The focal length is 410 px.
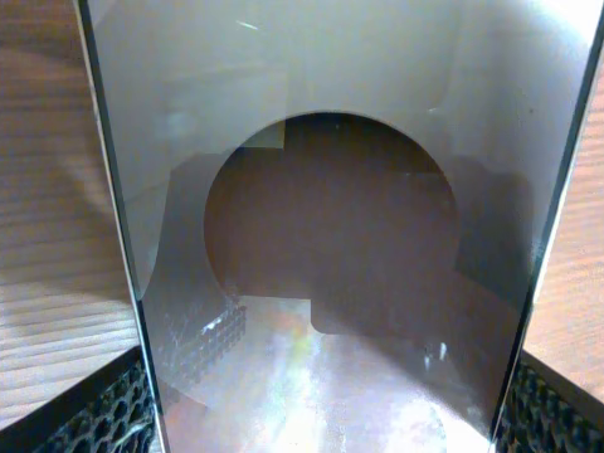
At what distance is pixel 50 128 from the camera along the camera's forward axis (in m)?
0.09

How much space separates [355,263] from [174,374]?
0.05 metres

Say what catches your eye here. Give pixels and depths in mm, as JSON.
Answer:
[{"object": "phone", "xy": [339, 189], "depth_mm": 69}]

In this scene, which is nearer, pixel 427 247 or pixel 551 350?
pixel 427 247

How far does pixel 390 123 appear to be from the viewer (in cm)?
6.4

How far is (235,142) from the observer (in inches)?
2.66

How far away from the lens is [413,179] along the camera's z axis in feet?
0.22

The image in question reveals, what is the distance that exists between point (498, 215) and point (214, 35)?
0.05m

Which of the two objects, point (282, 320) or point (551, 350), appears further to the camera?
point (551, 350)

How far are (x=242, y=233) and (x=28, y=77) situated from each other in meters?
0.06

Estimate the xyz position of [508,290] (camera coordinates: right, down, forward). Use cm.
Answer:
(3.9, 1.2, 7.4)

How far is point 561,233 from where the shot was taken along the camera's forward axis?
146 millimetres

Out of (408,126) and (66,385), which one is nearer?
(408,126)

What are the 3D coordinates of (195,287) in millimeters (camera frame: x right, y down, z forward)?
(-20, 12, 80)

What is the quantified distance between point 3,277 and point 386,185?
91mm

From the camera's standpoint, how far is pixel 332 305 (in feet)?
0.26

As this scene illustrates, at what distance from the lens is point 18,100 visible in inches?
3.45

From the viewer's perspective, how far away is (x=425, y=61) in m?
0.06
